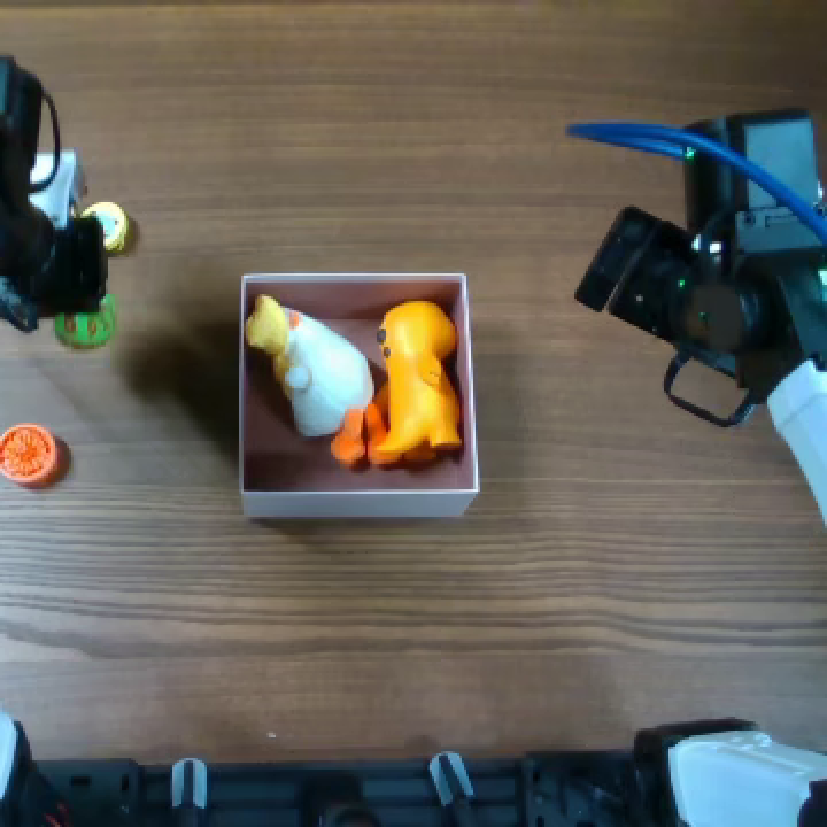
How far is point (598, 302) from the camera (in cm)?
68.7
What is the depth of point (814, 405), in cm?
46.4
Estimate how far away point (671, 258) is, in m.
0.652
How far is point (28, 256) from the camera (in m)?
0.714
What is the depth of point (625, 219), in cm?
67.2
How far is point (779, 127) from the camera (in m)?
0.521
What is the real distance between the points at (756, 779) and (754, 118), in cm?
35.3
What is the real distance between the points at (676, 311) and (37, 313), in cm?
44.8
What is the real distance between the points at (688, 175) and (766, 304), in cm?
11.5
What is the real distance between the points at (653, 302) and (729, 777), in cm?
28.7
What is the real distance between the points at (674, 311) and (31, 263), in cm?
42.1
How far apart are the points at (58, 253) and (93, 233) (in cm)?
3.8
